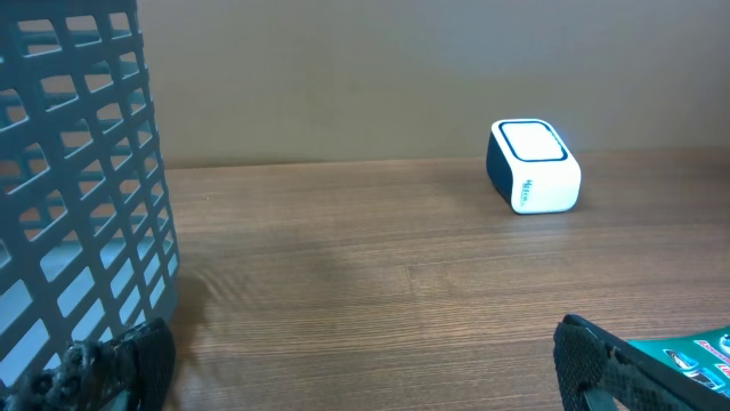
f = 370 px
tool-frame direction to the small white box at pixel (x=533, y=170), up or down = down
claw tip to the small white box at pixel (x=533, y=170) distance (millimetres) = 413
